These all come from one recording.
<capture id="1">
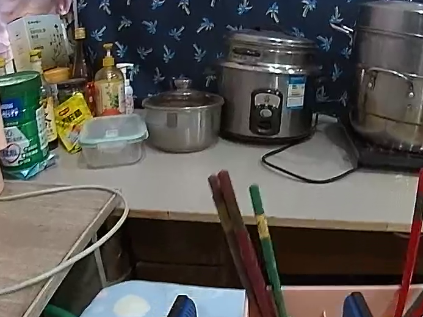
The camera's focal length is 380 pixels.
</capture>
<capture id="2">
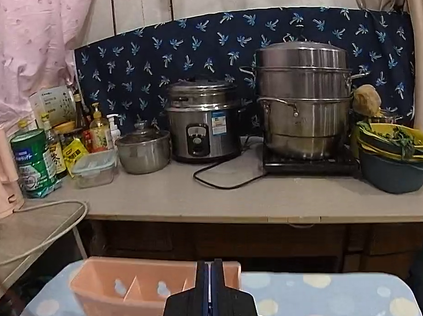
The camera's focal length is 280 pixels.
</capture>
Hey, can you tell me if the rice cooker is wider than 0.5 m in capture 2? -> no
